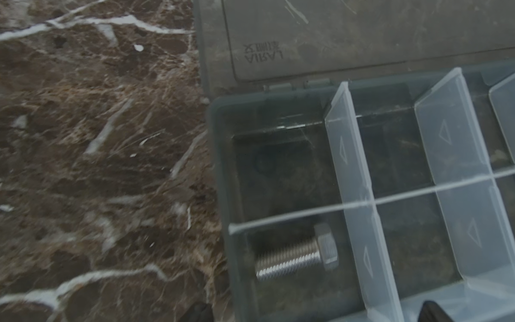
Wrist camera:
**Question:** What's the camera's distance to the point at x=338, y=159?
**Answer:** About 18.5 centimetres from the camera.

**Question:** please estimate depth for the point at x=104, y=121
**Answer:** Depth: 21.3 centimetres.

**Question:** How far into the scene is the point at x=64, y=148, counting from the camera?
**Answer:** It's 21.0 centimetres away.

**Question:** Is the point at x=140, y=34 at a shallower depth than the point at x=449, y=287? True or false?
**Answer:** False.

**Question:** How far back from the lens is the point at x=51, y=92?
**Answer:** 21.8 centimetres, roughly.

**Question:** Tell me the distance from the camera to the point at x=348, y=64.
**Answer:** About 21.6 centimetres.

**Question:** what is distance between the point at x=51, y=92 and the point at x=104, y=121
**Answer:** Close to 3.8 centimetres.

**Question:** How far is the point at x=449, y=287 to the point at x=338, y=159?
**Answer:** It's about 11.1 centimetres.

